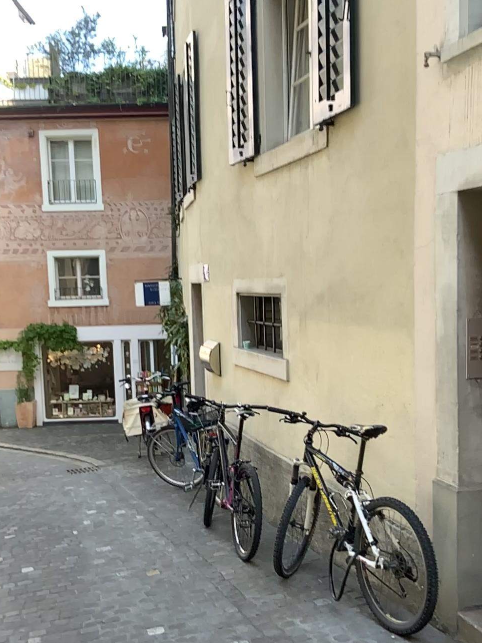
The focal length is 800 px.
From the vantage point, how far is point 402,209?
415 cm

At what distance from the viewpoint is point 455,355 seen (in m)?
3.70

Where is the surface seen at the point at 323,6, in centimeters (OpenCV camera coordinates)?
(49, -187, 491)

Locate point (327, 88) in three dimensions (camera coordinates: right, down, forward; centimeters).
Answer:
(52, -139, 493)

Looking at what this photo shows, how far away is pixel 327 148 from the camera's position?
5.06 meters

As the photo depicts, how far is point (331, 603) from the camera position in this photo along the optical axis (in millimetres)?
4369

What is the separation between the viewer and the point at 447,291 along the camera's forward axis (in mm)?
3704

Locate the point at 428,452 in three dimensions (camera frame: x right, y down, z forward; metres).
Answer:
(0.92, 0.64, 3.90)

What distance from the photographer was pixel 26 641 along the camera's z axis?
13.3 feet

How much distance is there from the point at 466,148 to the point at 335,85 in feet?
5.00

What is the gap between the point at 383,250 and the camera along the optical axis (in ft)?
14.3

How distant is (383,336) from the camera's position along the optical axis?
14.4 feet

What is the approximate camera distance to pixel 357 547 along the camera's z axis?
13.8 ft
